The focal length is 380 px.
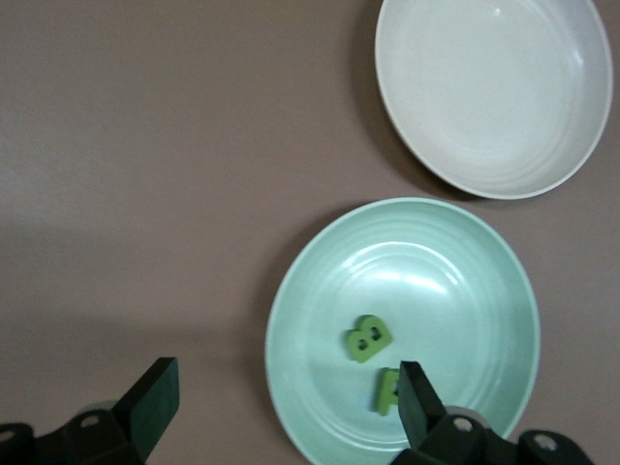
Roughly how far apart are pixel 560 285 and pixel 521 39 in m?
0.205

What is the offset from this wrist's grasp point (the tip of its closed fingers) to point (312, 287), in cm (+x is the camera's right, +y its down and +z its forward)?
(1.0, -2.8, 9.2)

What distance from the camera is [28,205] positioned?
8.93 inches

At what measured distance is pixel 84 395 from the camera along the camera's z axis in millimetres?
231

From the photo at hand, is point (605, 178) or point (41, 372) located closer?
point (41, 372)

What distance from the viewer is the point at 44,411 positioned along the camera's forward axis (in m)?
0.226

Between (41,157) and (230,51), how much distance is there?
13.8cm

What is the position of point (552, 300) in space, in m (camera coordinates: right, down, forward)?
(0.198, 0.053, 0.307)

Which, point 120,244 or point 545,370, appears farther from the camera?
point 545,370

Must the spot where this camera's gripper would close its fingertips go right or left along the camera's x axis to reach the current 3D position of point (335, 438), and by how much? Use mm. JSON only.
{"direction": "right", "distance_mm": 26}

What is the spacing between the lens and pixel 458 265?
28.1cm

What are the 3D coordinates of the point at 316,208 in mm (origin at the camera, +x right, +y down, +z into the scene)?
(2, -20, 266)

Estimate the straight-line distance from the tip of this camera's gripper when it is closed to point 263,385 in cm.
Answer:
10.1

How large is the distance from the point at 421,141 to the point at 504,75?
3.81 inches

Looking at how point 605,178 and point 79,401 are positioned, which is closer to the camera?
point 79,401

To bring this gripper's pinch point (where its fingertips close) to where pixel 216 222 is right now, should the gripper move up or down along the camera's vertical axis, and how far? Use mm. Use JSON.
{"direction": "up", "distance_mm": 72}

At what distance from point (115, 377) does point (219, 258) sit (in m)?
0.098

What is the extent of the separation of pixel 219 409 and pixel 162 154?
0.172 meters

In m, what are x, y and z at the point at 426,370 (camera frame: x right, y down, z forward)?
(0.084, 0.099, 0.277)

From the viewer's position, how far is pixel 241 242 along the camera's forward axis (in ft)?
0.834

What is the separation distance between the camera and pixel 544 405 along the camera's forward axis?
30.3 centimetres

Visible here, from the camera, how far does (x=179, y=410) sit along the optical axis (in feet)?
0.795

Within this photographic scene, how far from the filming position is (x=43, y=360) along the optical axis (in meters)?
0.226

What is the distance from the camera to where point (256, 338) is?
255mm

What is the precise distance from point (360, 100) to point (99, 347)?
0.243 m
